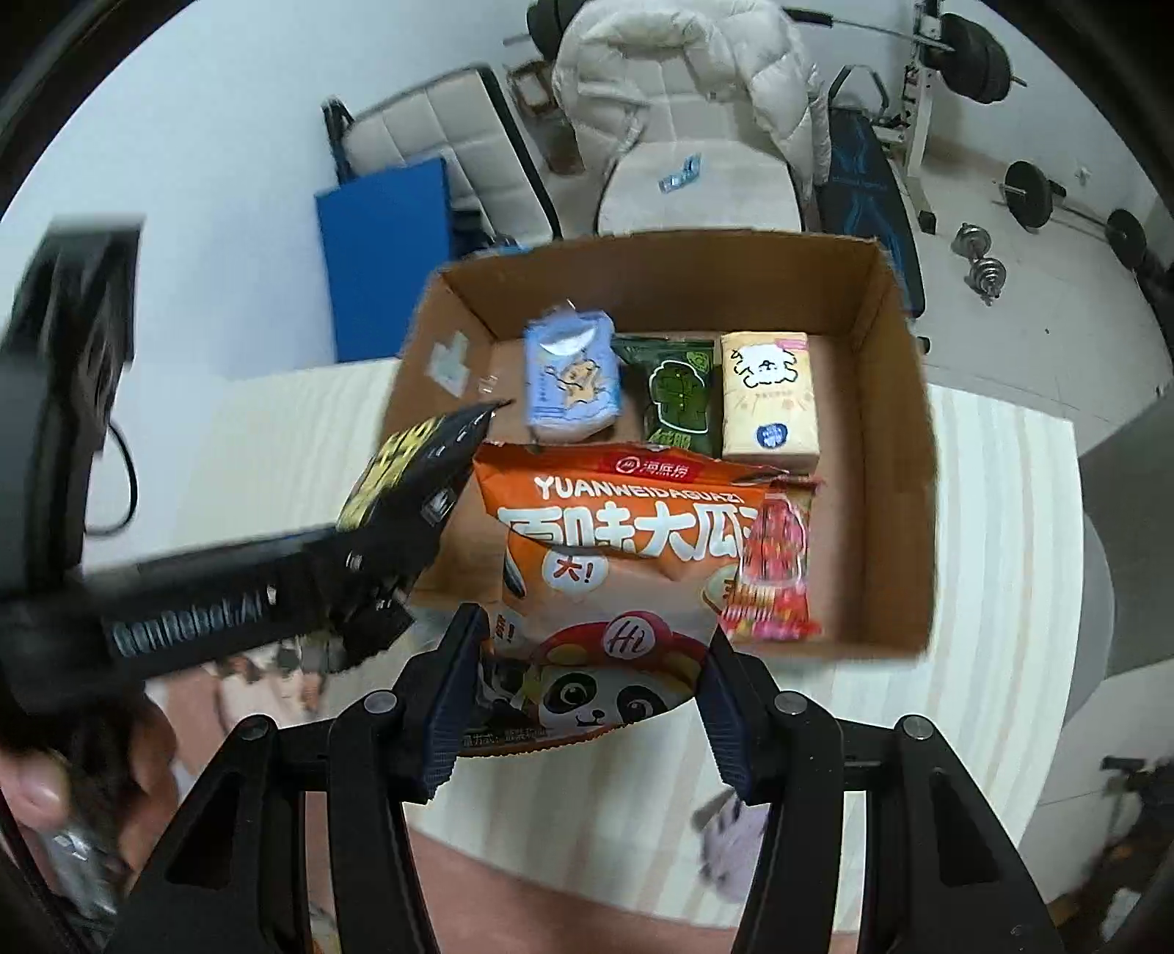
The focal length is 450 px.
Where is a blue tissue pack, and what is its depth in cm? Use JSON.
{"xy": [572, 365], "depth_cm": 33.4}
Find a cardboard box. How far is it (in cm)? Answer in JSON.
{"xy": [711, 282], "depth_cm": 29.2}
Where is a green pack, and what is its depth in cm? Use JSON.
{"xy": [679, 369], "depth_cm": 30.5}
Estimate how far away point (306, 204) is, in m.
0.648
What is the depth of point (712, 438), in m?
0.293
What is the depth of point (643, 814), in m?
0.274
